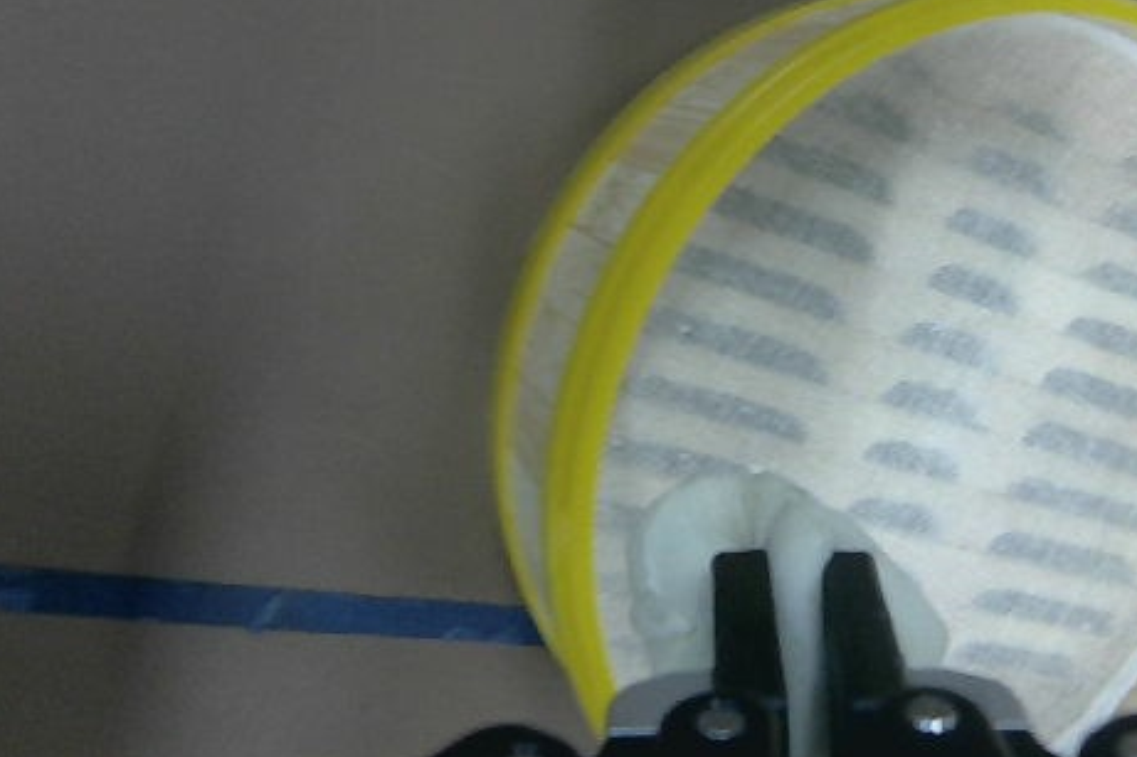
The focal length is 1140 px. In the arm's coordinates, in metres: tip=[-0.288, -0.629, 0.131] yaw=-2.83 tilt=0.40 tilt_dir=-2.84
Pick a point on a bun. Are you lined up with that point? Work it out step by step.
Bun: pixel (704, 536)
Going straight down, the gripper lands at: (542, 399)
Offset right in the picture ≈ -0.007 m, after correcting for the viewing angle (in raw pixels, the point is right of the landing spot)
Offset up in the picture ≈ 0.011 m, after correcting for the viewing angle (in raw pixels, the point is below the landing spot)
Picture right, in the arm's axes = (cos(yaw), sin(yaw)) = (cos(-2.83), sin(-2.83)) = (-0.952, -0.307)
Picture up, in the arm's axes = (-sin(yaw), cos(yaw)) = (0.307, -0.952)
Move = offset right × picture right + offset up × picture up = -0.007 × (-0.952, -0.307) + 0.011 × (0.307, -0.952) = (0.010, -0.008) m
Goal = tip + move = (-0.288, -0.629) + (0.010, -0.008) = (-0.278, -0.637) m
Distance to move = √(0.010² + (-0.008)²) = 0.013 m
Lined up (within 0.02 m)? 0.013 < 0.02, so yes
